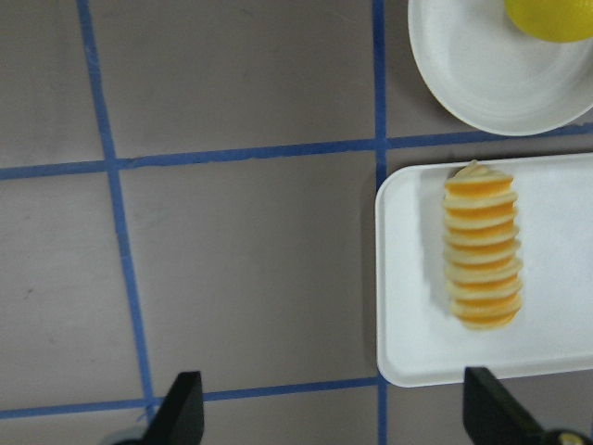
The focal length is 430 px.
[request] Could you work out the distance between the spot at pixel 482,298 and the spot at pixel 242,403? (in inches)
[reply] Measured point to point, the spot at pixel 482,298 and the spot at pixel 242,403 are 10.2 inches apart.
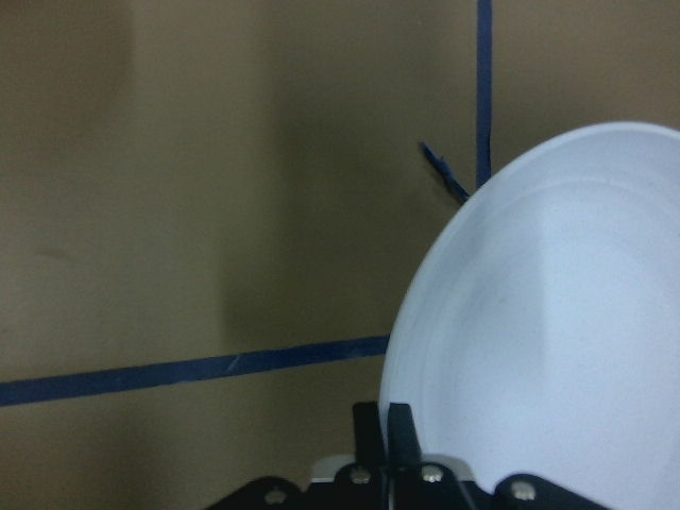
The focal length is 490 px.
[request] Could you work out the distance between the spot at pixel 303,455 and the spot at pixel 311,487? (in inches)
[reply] Measured point to point, the spot at pixel 303,455 and the spot at pixel 311,487 are 4.8 inches apart.
